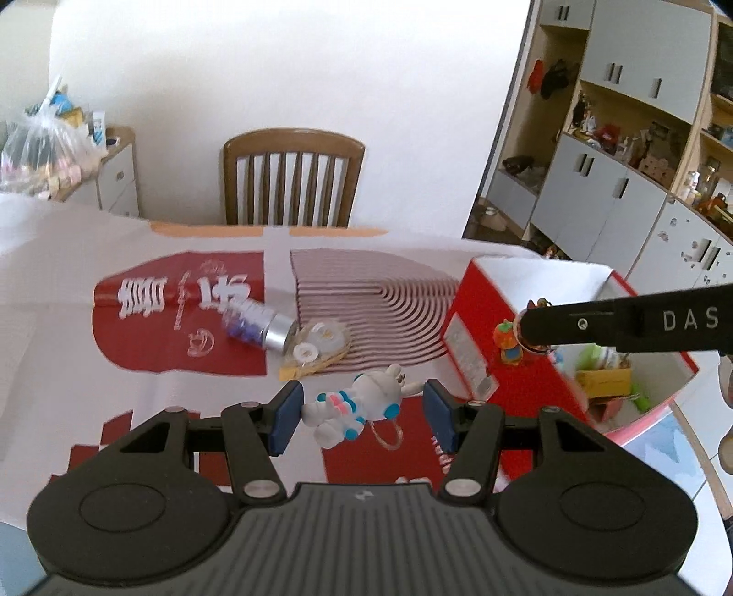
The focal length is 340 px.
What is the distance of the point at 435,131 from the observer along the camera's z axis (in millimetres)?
1092

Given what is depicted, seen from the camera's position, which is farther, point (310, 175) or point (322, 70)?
point (310, 175)

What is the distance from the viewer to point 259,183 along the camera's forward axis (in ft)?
3.420

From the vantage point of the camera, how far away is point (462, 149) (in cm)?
116.0

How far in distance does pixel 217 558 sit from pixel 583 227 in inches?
98.60

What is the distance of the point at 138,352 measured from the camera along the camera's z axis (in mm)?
288

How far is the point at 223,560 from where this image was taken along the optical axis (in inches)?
1.55

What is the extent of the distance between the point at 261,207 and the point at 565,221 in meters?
2.075

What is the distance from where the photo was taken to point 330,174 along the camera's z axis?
43.22 inches

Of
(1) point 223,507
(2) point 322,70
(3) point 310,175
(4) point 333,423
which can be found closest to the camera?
(1) point 223,507

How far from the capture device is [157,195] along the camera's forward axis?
0.975 metres

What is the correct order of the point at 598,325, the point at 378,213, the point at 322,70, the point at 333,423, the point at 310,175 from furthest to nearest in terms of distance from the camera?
the point at 378,213
the point at 310,175
the point at 322,70
the point at 333,423
the point at 598,325

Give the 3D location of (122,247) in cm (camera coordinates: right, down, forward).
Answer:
(-35.3, -8.5, 40.9)

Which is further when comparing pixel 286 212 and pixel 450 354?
pixel 286 212

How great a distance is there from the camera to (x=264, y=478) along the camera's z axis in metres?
0.062

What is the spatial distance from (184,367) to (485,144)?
4.196 feet

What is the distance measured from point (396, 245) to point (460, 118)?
2.762ft

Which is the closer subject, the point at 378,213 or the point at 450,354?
the point at 450,354

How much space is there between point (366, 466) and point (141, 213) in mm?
1165

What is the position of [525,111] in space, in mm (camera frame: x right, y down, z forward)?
(1430, -1709, 2425)

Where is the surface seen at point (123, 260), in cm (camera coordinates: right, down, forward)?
(-33.0, -6.2, 38.7)

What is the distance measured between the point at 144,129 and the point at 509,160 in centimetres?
283.9

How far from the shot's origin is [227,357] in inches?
12.26
